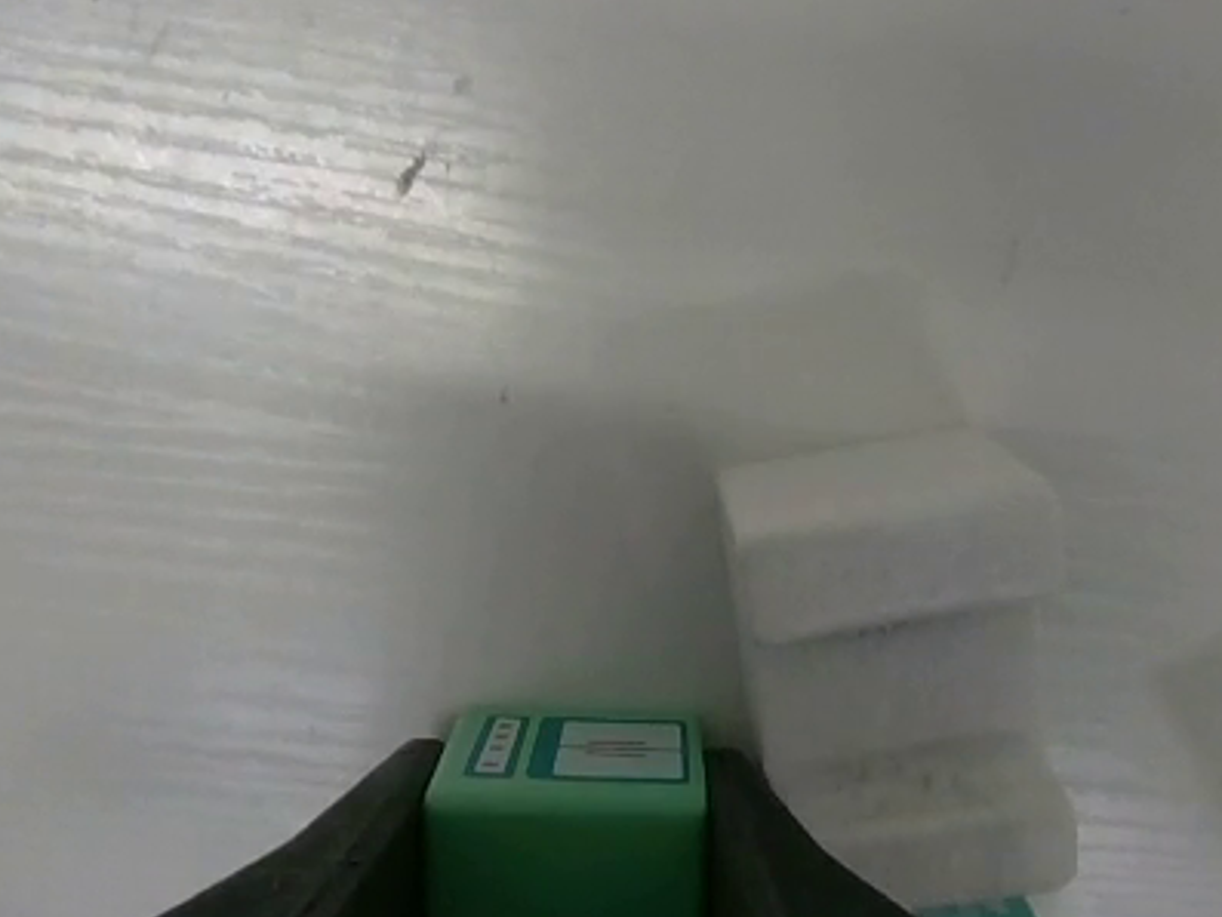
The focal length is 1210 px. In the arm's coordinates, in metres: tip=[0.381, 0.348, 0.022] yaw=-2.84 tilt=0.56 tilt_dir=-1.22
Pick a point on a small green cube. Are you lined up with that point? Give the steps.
Small green cube: at (567, 816)
Going straight down, the gripper lands at: (571, 776)
Offset right in the picture ≈ 0.001 m
Offset up in the picture ≈ 0.005 m, ignoring height (the point only appears below the landing spot because of the viewpoint)
Picture right, in the arm's axes = (cos(yaw), sin(yaw)) = (cos(-2.84), sin(-2.84)) = (-0.955, -0.297)
Picture up, in the arm's axes = (-sin(yaw), cos(yaw)) = (0.297, -0.955)
Move = offset right × picture right + offset up × picture up = 0.001 × (-0.955, -0.297) + 0.005 × (0.297, -0.955) = (0.001, -0.005) m
Target = tip + move = (0.381, 0.348) + (0.001, -0.005) = (0.382, 0.343) m
Distance to move = √(0.001² + (-0.005)²) = 0.005 m
Lined up (within 0.02 m)? 0.005 < 0.02, so yes
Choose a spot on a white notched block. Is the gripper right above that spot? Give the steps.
White notched block: at (915, 524)
Going straight down, the gripper lands at: (571, 776)
Offset right in the picture ≈ 0.035 m
Offset up in the picture ≈ 0.037 m
Picture right, in the arm's axes = (cos(yaw), sin(yaw)) = (cos(-2.84), sin(-2.84)) = (-0.955, -0.297)
Picture up, in the arm's axes = (-sin(yaw), cos(yaw)) = (0.297, -0.955)
Move = offset right × picture right + offset up × picture up = 0.035 × (-0.955, -0.297) + 0.037 × (0.297, -0.955) = (-0.022, -0.046) m
Target = tip + move = (0.381, 0.348) + (-0.022, -0.046) = (0.359, 0.302) m
Distance to move = √((-0.022)² + (-0.046)²) = 0.051 m
Lined up (within 0.02 m)? 0.051 ≥ 0.02, so no
